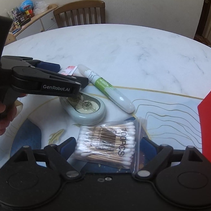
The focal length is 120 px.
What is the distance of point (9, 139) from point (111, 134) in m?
0.197

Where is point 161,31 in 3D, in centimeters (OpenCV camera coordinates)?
(19.0, -25.8, 32.5)

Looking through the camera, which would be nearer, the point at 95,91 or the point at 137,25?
the point at 95,91

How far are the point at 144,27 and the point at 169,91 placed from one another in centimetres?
28.2

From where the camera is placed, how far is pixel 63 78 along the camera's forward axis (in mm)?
150

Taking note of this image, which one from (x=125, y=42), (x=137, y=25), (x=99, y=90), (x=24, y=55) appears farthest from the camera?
(x=137, y=25)

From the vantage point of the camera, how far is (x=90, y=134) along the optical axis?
14.6 cm

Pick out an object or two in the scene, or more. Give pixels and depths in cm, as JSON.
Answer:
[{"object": "pen", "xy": [108, 87], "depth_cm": 18.7}, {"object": "patterned mat", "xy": [168, 110], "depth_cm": 17.7}, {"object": "grey tape dispenser", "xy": [85, 110], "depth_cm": 16.1}, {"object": "sachet", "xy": [69, 70], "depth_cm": 20.3}]

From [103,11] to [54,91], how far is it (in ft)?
3.041

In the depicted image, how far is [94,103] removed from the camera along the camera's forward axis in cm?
17.1

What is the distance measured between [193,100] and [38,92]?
0.245 m

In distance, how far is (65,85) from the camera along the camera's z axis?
138mm

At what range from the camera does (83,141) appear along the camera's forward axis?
141 millimetres

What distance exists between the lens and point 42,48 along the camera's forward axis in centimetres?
32.4

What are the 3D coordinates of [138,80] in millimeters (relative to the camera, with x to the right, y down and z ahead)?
(61, -46, 213)

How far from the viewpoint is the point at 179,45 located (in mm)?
276

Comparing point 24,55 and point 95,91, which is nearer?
point 95,91

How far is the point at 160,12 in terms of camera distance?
2.335ft
